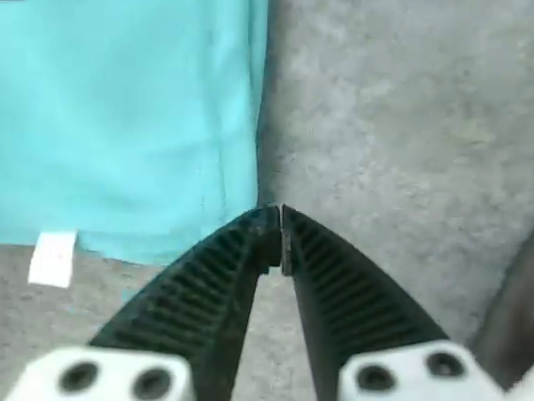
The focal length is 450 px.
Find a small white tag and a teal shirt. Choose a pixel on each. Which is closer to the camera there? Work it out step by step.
Small white tag: pixel (50, 262), depth: about 18.6 cm
Teal shirt: pixel (130, 53), depth: about 14.5 cm
Depths: 14.5 < 18.6
Closer to the camera: teal shirt
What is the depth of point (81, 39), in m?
0.144
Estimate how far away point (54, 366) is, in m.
0.073
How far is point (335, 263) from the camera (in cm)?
10.6
